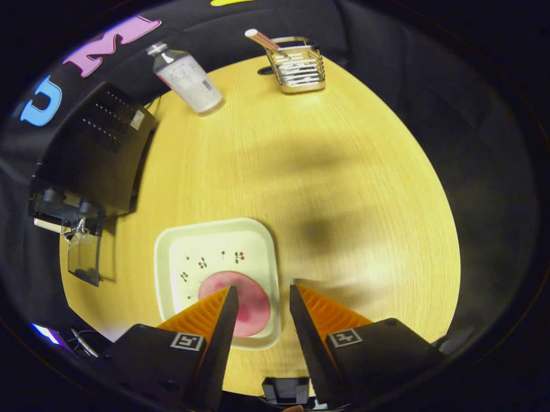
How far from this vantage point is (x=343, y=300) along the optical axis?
139 millimetres

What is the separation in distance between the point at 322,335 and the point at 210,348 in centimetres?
5.4

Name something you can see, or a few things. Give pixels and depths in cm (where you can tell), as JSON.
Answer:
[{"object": "clear bottle", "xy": [186, 76]}, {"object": "wire basket", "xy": [296, 66]}, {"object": "table", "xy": [323, 172], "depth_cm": 18.4}, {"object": "round pink food", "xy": [245, 298], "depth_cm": 16.0}, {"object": "square plate", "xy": [217, 246], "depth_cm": 19.0}]

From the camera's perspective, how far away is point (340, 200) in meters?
0.170

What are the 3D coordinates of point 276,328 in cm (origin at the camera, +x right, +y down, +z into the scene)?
(0.4, 13.4, 14.3)

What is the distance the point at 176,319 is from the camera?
7.8cm

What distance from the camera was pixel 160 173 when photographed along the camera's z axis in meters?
0.262

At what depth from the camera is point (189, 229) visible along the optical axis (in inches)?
7.71

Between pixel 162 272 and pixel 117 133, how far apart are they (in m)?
0.273

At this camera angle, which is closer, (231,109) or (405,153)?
(405,153)

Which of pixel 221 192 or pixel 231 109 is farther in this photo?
pixel 231 109

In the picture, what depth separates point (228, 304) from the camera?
11.3 centimetres

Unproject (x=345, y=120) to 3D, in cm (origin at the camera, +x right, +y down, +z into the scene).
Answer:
(8.9, -12.1, 19.7)

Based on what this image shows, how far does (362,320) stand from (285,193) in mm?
147

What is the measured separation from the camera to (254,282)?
164 millimetres

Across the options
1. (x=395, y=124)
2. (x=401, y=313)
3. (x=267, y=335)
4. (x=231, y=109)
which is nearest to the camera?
(x=401, y=313)

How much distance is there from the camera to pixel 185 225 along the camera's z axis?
0.212m

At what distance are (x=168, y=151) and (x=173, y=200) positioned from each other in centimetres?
11.7
